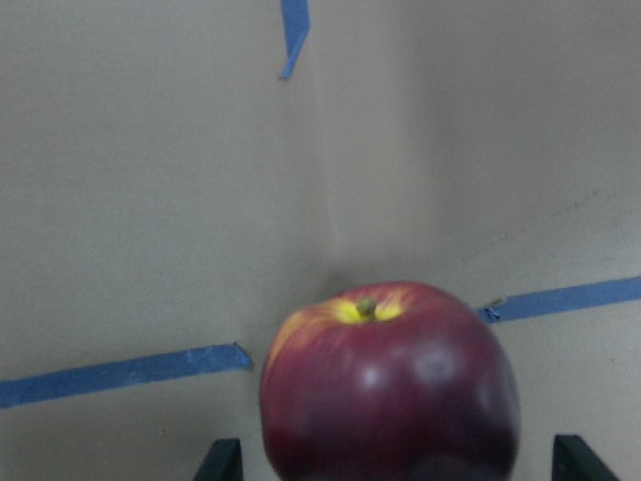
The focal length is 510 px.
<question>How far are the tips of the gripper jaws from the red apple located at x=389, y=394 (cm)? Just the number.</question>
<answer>2.0</answer>
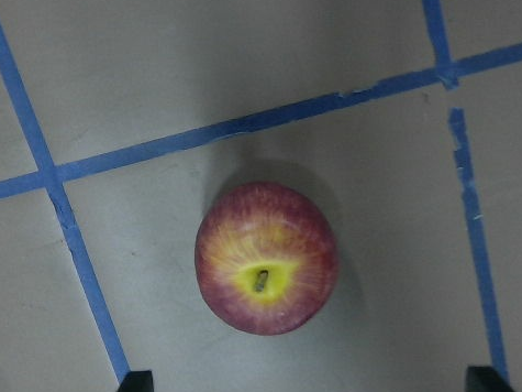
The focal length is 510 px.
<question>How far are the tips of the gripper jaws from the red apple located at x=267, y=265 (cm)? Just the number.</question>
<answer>9.3</answer>
